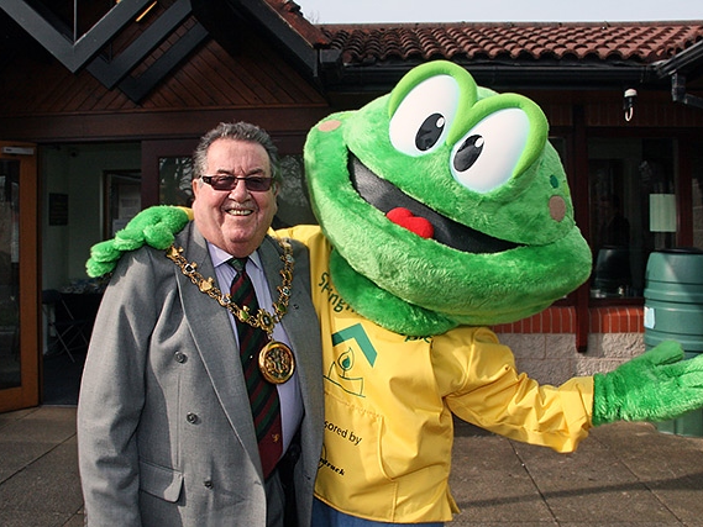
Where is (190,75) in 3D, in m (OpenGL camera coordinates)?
(-1.45, 1.70, -5.64)

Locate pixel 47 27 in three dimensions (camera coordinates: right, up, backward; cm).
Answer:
(-223, 173, -458)

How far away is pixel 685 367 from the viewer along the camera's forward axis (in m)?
1.92

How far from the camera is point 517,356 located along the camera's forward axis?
5732 mm

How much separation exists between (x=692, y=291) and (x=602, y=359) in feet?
3.65

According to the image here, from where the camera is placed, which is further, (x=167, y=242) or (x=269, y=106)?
(x=269, y=106)

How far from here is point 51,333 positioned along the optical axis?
28.2 ft

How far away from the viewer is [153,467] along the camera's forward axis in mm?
1803

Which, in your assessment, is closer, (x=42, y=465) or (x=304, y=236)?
(x=304, y=236)

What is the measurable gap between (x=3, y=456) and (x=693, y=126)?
6.64 metres

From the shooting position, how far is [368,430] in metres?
1.91

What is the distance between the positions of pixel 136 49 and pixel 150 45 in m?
0.13

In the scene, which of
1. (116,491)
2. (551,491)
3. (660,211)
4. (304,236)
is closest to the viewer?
(116,491)

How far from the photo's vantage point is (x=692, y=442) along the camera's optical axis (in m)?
5.09

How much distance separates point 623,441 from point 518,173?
420 cm

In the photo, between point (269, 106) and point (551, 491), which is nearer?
point (551, 491)

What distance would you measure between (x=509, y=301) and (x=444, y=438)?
1.71 feet

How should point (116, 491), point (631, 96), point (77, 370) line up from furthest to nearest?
point (77, 370) → point (631, 96) → point (116, 491)

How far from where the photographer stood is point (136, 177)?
9463 mm

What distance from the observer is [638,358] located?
2037 mm

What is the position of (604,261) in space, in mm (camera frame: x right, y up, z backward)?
(2530, 25, -6145)

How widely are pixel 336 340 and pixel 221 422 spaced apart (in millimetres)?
446

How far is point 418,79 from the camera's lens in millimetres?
1927
